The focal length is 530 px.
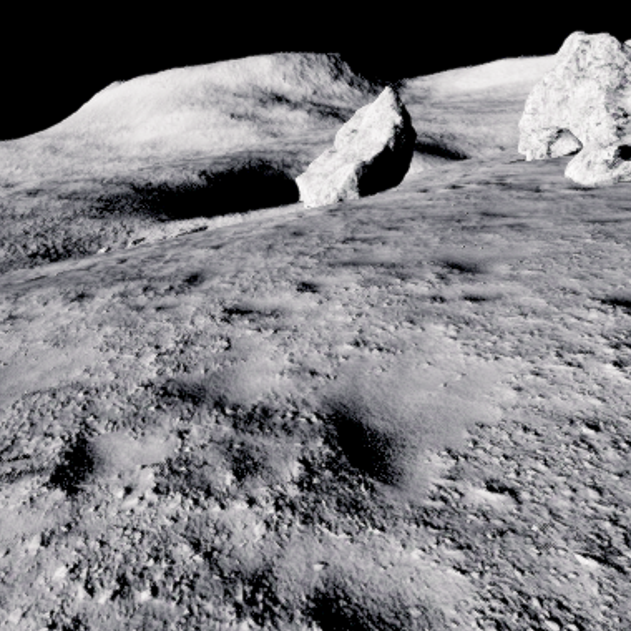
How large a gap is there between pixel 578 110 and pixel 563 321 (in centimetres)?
2812

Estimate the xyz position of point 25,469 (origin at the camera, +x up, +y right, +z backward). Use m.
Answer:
(-1.10, -2.06, -3.60)

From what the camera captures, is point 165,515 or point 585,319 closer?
point 165,515

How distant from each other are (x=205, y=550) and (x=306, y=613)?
0.69 meters

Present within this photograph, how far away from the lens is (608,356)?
3979 millimetres

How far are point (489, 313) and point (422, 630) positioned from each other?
3.65 metres

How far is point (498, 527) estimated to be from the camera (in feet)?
8.08

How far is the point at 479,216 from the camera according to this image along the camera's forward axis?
10.5 meters

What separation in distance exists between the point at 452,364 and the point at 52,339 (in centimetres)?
503

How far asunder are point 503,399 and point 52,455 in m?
3.24

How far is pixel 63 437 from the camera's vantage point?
13.1 feet

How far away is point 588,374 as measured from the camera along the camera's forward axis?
3764 mm

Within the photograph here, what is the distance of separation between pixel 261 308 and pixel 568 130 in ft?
90.9

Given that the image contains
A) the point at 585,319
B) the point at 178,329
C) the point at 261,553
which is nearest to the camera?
the point at 261,553

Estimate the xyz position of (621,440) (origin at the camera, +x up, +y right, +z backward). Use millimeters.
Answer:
(-718, 1721, -2990)

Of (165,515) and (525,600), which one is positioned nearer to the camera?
(525,600)

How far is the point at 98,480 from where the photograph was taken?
332 centimetres

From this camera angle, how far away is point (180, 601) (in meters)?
2.26

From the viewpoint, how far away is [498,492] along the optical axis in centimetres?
270

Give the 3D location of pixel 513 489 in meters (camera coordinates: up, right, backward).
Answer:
(-0.91, 1.03, -2.71)

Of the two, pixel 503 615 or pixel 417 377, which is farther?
pixel 417 377

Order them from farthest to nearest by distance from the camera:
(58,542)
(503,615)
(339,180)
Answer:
(339,180) > (58,542) > (503,615)

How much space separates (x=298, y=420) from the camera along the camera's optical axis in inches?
147
